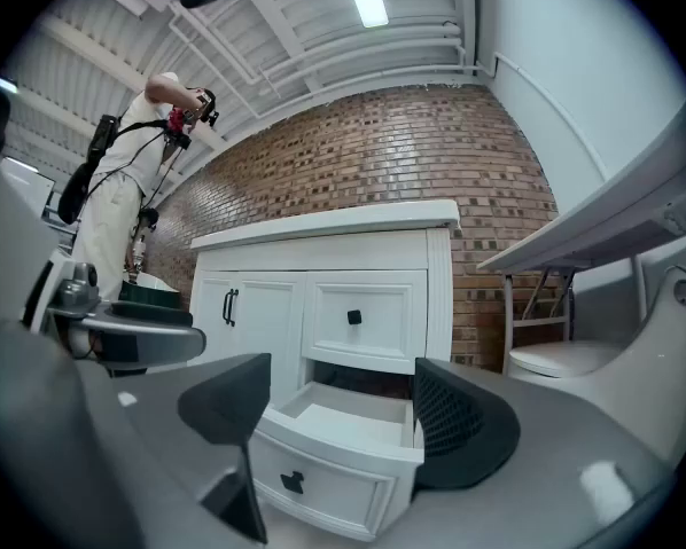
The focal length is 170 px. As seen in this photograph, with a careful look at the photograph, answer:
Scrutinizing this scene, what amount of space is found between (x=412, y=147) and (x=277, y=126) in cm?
153.7

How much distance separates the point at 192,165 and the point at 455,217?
3841 mm

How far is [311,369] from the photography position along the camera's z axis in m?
0.43

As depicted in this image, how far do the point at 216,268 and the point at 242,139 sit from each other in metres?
2.27

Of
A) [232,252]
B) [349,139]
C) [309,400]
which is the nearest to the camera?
[309,400]

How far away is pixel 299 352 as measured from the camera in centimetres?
41.2

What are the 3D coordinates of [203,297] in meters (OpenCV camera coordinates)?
(-0.577, 0.096, 0.600)

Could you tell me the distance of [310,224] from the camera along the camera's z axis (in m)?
0.42

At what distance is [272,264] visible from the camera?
48.8cm

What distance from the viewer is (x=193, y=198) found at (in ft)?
6.50

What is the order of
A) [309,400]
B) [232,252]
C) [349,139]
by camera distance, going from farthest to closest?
[349,139], [232,252], [309,400]

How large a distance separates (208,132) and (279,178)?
6.567 feet

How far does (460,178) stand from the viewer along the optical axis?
75.5cm

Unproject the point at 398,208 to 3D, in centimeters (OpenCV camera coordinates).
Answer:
(12.0, -14.3, 34.9)

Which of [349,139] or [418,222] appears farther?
[349,139]

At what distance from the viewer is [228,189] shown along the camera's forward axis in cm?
154.5

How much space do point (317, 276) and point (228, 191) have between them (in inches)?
71.71

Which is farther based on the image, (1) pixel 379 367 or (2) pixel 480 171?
(2) pixel 480 171

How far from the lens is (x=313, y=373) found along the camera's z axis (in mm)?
442

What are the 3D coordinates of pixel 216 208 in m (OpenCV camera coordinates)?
(-1.393, -0.734, 1.581)

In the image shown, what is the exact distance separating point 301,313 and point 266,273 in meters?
0.17

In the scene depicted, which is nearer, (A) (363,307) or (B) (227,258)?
(A) (363,307)

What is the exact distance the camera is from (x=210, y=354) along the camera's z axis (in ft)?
1.74
